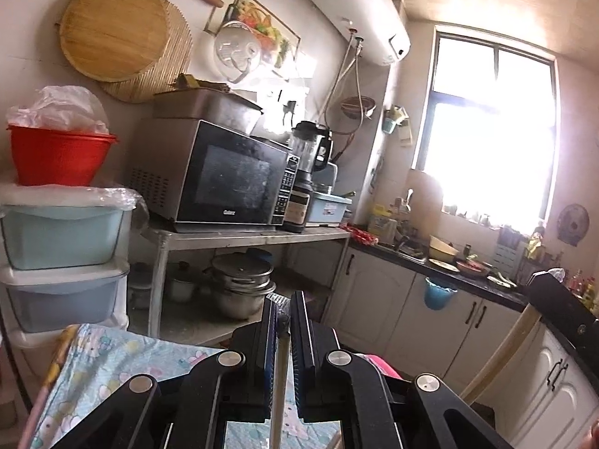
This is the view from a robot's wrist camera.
Width of the microwave please. (in metres) Round it.
0.28
